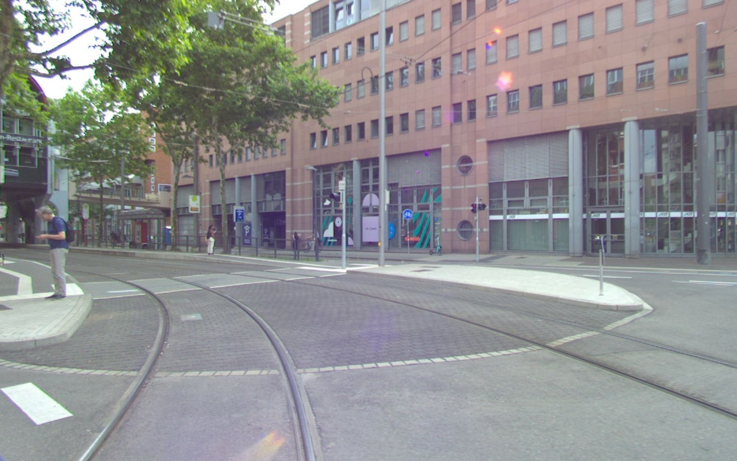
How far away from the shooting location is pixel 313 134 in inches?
1624

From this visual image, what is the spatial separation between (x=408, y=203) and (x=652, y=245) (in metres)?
15.1

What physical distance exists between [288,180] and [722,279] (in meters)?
34.2

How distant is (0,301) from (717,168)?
29.4m

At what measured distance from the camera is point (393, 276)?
1537cm

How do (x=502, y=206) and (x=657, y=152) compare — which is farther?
(x=502, y=206)

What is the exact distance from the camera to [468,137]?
30.4 meters

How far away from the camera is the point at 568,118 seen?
2587 centimetres

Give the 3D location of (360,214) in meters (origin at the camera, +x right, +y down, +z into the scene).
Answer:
(-0.65, -1.17, 37.02)

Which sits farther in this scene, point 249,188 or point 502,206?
point 249,188

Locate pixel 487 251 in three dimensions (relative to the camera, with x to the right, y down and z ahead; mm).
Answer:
(7276, 1234, 29417)

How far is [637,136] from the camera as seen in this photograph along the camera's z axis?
2373 cm

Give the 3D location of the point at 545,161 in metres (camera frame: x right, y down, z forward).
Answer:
(9.99, -3.80, 26.96)

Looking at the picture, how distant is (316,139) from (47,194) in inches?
1058

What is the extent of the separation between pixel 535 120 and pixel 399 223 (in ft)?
38.2

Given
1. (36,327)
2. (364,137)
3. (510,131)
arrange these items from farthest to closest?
(364,137), (510,131), (36,327)

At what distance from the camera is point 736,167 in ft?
79.5

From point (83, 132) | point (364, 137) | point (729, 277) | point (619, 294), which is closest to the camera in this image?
point (619, 294)

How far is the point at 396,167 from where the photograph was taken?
34.4 meters

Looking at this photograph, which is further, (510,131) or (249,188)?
(249,188)

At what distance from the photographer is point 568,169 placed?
26.1 meters

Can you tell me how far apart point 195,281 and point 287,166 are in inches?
1104

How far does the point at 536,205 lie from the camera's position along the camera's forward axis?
27.5 m
